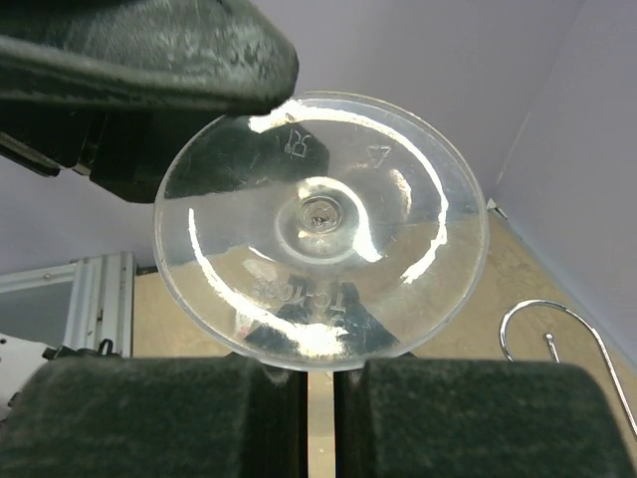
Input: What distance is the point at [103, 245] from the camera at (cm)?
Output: ~66.1 cm
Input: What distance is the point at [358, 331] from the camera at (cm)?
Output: ~6.7 cm
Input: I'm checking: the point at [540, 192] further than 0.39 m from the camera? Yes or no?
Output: yes
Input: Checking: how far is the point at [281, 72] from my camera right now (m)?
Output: ~0.072 m
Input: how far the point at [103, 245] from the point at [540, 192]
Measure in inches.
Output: ~31.3 in
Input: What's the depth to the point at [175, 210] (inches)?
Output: ~3.0 in
